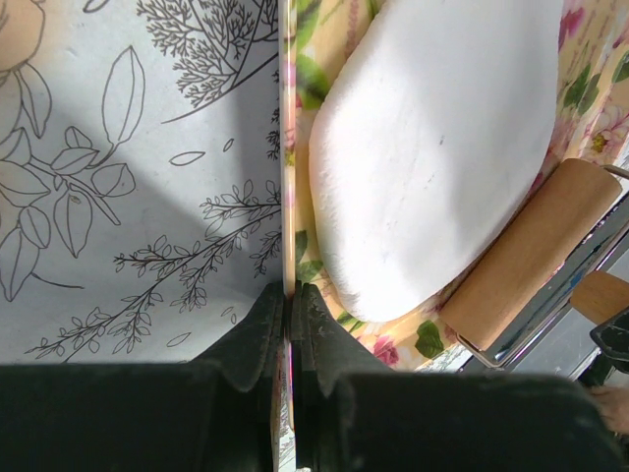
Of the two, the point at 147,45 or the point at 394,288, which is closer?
the point at 147,45

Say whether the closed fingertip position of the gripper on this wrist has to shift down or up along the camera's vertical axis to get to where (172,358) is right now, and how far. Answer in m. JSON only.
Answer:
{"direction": "down", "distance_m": 0.020}

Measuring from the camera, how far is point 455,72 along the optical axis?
129 millimetres

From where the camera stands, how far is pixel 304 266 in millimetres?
145

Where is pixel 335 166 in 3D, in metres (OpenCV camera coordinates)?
(0.006, -0.019, 0.117)

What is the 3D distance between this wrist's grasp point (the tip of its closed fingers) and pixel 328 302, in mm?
22

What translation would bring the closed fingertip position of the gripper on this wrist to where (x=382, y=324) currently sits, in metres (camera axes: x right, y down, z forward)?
(0.041, 0.022, 0.055)

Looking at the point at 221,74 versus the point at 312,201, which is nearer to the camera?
the point at 221,74

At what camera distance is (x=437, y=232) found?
17.1 cm

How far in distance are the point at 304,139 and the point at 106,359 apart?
8.6cm

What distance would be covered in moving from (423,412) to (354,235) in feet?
0.347

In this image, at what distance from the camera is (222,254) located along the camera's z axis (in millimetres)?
127

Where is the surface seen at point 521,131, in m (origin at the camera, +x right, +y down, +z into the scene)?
(0.083, -0.042, 0.173)

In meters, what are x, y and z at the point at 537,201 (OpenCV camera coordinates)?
(0.112, -0.018, 0.218)

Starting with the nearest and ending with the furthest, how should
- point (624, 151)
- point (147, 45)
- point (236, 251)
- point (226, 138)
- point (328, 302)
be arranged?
point (147, 45), point (226, 138), point (236, 251), point (328, 302), point (624, 151)

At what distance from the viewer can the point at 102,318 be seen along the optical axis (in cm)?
11.3

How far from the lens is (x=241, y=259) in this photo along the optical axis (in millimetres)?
133

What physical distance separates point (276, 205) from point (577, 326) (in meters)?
0.511

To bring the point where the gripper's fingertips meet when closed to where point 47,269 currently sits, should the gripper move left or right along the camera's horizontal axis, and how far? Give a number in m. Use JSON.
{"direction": "left", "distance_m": 0.055}

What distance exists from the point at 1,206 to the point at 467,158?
142 millimetres

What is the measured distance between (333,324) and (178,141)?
5.7 centimetres

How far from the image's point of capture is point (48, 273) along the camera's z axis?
0.098 metres

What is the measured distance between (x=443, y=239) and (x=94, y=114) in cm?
13.7

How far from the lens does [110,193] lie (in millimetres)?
97

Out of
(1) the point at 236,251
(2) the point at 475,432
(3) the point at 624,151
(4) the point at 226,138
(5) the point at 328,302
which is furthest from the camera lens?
(3) the point at 624,151

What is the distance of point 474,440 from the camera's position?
0.030m
